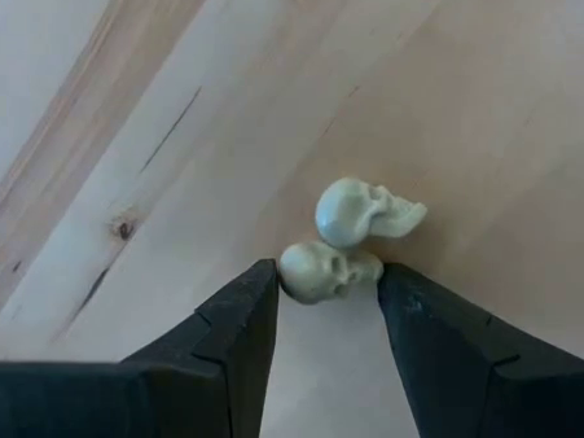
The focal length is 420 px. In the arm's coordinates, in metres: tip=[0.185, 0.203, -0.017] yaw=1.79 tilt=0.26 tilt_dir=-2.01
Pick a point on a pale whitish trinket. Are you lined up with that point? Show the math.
Pale whitish trinket: at (361, 211)
Where the gripper would land: (338, 281)
Gap right in the image: about 0.007 m
Gap up in the image: about 0.021 m
Image right, in the arm's axes = (cos(yaw), sin(yaw)) = (cos(1.79), sin(1.79)) = (-0.217, 0.976)
Image up, in the arm's axes = (-sin(yaw), cos(yaw)) = (-0.976, -0.217)
Move = gap right * image right + gap up * image up = 0.007 * (-0.217, 0.976) + 0.021 * (-0.976, -0.217) = (-0.022, 0.002) m
Target = tip + move = (0.185, 0.203) + (-0.022, 0.002) = (0.163, 0.205) m
Length of the move = sqrt((-0.022)^2 + 0.002^2) = 0.022 m
Lined up (within 0.02 m)? 0.022 >= 0.02, so no
